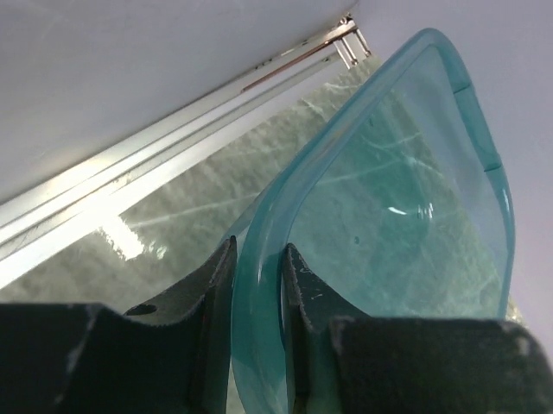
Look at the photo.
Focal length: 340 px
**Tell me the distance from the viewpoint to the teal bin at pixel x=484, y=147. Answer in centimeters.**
Roughly 38.8 centimeters from the viewpoint.

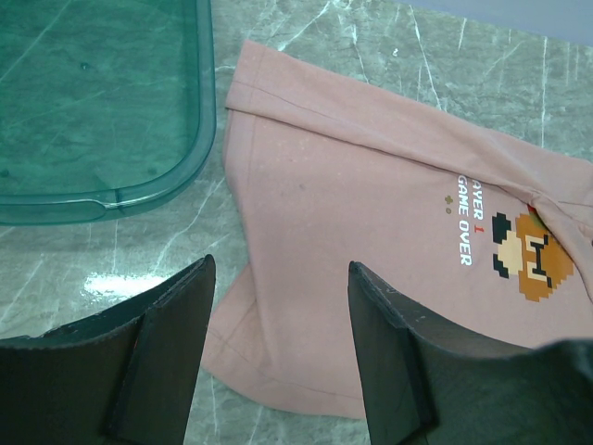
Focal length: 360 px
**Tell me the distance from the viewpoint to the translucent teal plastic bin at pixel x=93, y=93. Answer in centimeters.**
Roughly 36.8 centimeters from the viewpoint.

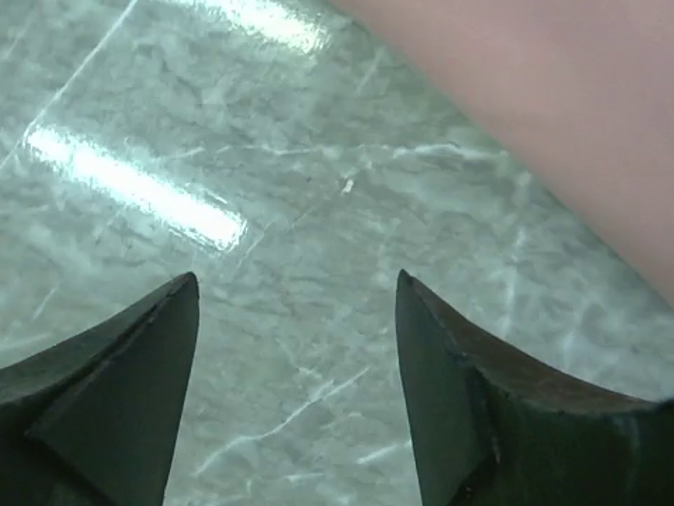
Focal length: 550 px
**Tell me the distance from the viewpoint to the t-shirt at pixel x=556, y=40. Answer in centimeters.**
Roughly 23.0 centimeters from the viewpoint.

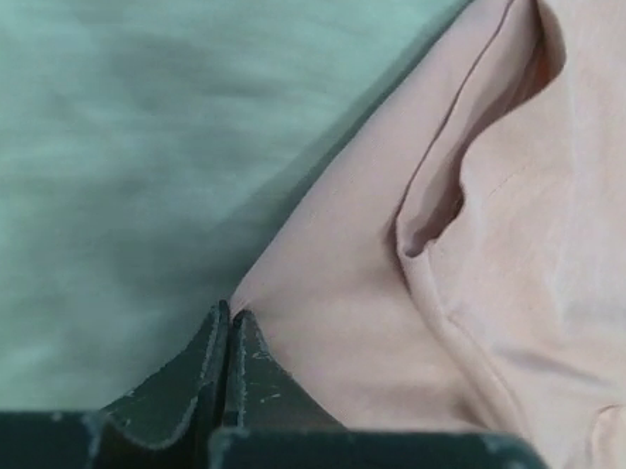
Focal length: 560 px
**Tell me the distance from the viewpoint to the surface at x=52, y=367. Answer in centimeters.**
Roughly 14.2 centimeters from the viewpoint.

